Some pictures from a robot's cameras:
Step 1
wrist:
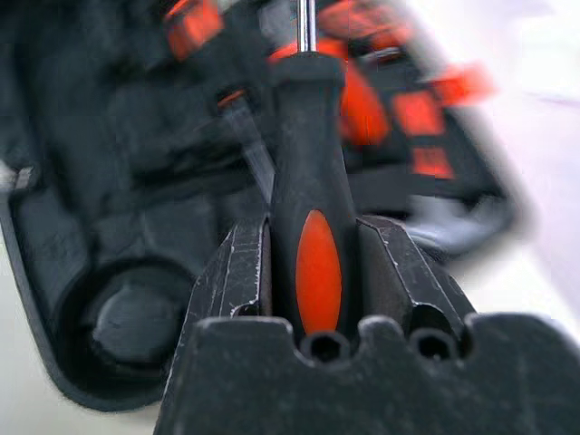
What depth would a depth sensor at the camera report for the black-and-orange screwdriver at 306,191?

About 9.1 cm.

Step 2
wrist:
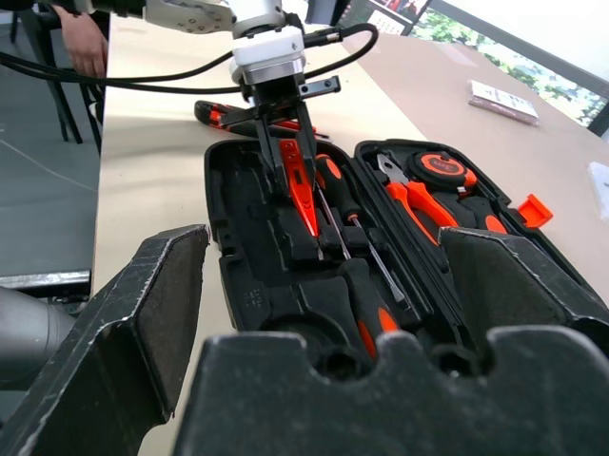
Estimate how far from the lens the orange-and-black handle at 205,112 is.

I'd estimate 38.8 cm.

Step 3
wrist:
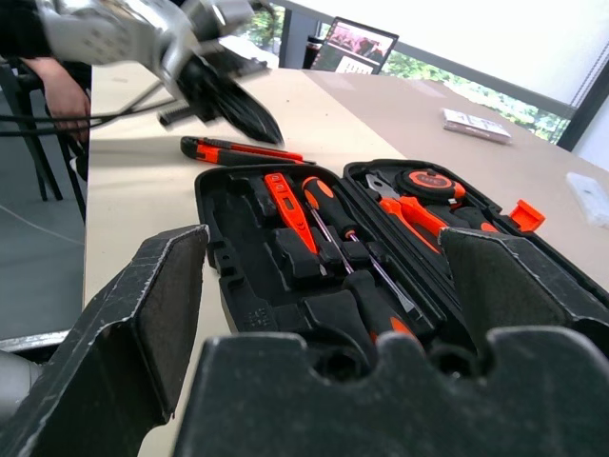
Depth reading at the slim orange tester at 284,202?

Estimated at 32.5 cm.

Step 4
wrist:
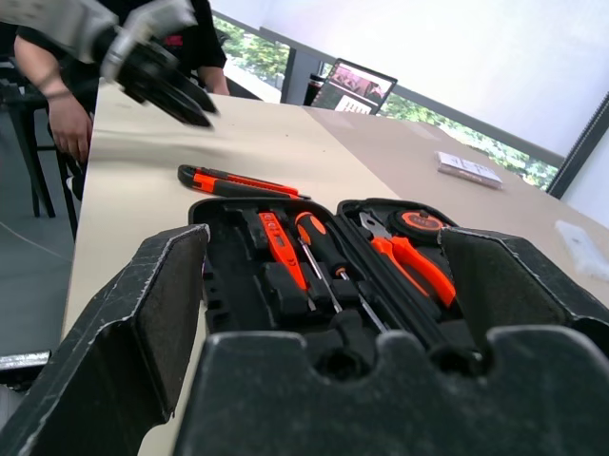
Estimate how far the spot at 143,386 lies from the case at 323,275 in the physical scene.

They're about 23.8 cm apart.

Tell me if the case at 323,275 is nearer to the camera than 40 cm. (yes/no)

Yes.

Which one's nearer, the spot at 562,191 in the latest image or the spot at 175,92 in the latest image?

The spot at 175,92 in the latest image is closer to the camera.

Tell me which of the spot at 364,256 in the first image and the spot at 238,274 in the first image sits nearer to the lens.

That's the spot at 238,274 in the first image.

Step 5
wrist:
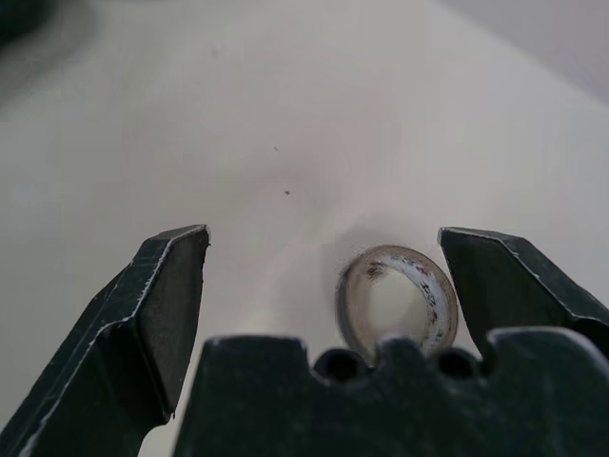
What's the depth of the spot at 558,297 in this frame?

Maybe 6.1 cm.

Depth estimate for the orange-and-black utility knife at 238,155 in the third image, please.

The camera is 38.6 cm from the orange-and-black utility knife at 238,155 in the third image.

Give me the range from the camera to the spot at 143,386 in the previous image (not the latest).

Estimated at 6.4 cm.

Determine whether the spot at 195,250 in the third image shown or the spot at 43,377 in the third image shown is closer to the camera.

It looks like the spot at 43,377 in the third image shown is nearer.

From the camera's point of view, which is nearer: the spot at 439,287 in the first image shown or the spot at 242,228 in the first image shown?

I'd say the spot at 439,287 in the first image shown.

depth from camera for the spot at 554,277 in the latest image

Estimated at 6.6 cm.

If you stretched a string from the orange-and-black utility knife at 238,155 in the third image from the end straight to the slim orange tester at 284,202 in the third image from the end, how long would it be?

Straight line: 9.5 cm.

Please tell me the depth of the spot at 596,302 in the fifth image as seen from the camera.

It's about 6.1 cm away.

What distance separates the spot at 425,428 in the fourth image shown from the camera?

Estimated at 4.1 cm.

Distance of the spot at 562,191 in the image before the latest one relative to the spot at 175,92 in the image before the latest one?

Approximately 82.5 cm.

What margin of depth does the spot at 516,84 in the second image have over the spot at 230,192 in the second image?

I'd say 50.7 cm.

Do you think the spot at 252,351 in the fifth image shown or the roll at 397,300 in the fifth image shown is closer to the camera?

The spot at 252,351 in the fifth image shown, it seems.

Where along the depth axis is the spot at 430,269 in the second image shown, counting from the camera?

Close to 27.7 cm.

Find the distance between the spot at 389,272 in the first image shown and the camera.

About 6.9 cm from the camera.

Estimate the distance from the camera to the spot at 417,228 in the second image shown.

30.5 cm from the camera.

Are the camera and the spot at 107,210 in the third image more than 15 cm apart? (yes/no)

Yes.

